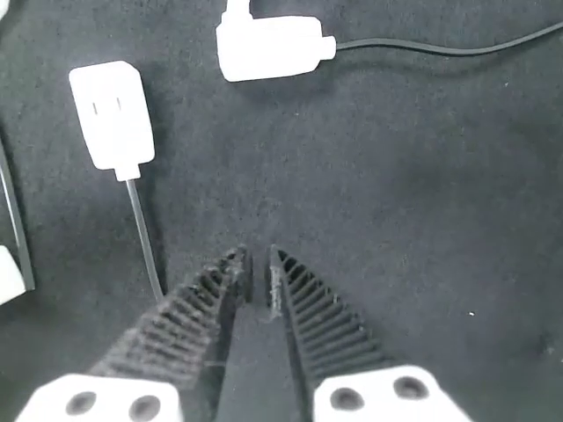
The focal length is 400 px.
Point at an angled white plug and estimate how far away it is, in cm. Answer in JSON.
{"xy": [108, 92], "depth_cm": 19.2}
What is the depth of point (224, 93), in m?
0.21
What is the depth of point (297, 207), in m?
0.22
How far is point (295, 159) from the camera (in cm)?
21.8
